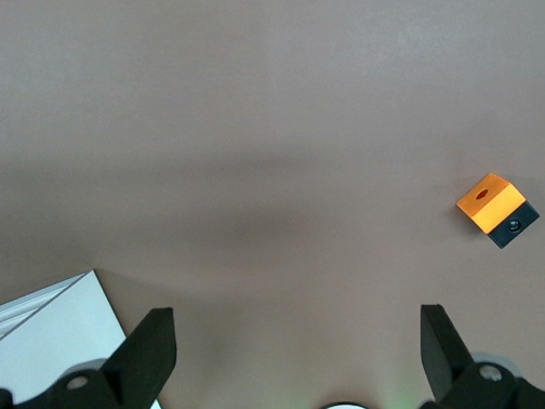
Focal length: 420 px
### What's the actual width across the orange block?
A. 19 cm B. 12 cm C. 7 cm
C.

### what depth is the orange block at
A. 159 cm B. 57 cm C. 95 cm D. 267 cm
B.

